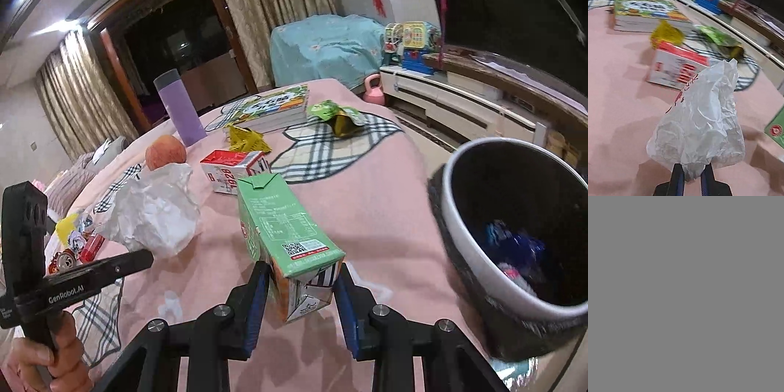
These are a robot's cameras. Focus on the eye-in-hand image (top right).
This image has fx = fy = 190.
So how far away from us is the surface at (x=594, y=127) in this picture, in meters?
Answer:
0.162 meters
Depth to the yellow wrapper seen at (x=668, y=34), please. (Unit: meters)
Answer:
0.268 meters
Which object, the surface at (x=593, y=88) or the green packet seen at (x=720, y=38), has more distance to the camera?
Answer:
The green packet seen at (x=720, y=38)
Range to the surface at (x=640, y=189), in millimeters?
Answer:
131 millimeters
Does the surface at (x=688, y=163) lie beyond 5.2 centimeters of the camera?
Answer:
Yes
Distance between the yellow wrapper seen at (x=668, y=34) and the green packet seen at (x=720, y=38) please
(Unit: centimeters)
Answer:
14.7 centimeters
